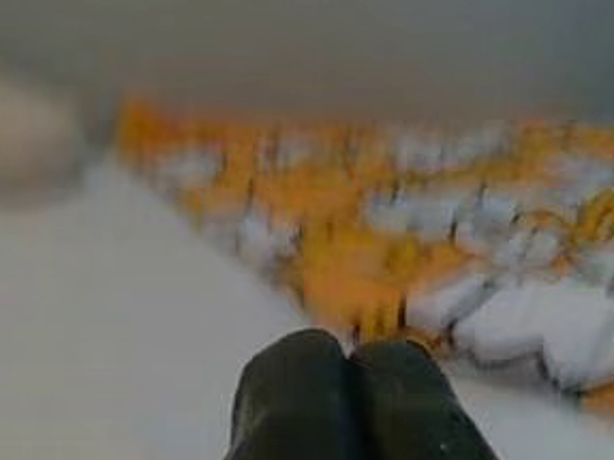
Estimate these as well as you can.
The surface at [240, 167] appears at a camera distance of forty-one inches.
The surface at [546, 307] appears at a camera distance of twenty-two inches.
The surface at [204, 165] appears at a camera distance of forty-one inches.
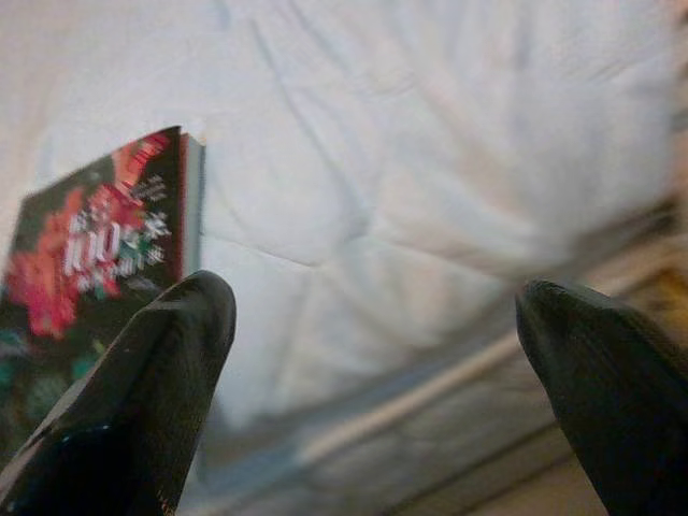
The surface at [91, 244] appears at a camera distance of eleven inches.
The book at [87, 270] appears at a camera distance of ten inches.
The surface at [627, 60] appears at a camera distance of eight inches.
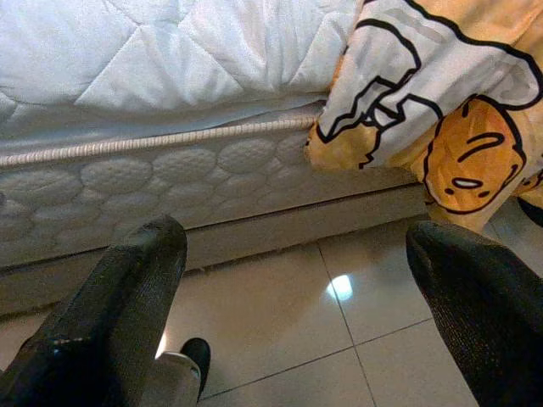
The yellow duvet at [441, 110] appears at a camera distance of fifteen inches.
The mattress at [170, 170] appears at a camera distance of fourteen inches.
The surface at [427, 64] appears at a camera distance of thirteen inches.
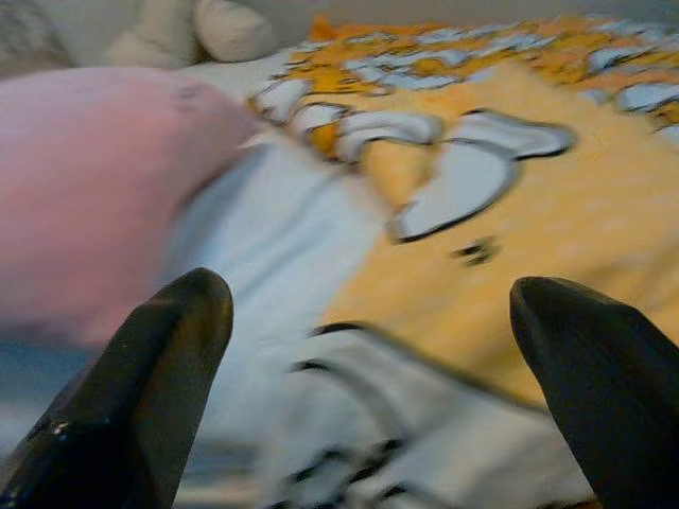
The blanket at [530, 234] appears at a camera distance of ten inches.
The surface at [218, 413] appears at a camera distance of ten inches.
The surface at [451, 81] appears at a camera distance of twenty-nine inches.
